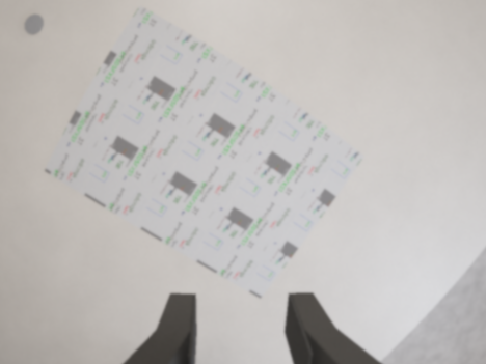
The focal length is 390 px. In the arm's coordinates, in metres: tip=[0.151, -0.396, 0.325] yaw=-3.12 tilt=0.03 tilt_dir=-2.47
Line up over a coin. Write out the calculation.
Coin: at (33, 24)
Going straight down, the gripper lands at: (214, 168)
Offset right in the image: about -0.198 m
Offset up in the image: about 0.169 m
Image right, in the arm's axes = (cos(yaw), sin(yaw)) = (cos(-3.12), sin(-3.12)) = (-1.000, -0.022)
Image up, in the arm's axes = (-sin(yaw), cos(yaw)) = (0.022, -1.000)
Move = offset right * image right + offset up * image up = -0.198 * (-1.000, -0.022) + 0.169 * (0.022, -1.000) = (0.202, -0.165) m
New position = tip + move = (0.151, -0.396) + (0.202, -0.165) = (0.353, -0.561) m
Length of the move = sqrt(0.202^2 + (-0.165)^2) = 0.261 m
Lined up before the move (within 0.02 m)? 0.261 >= 0.02, so no
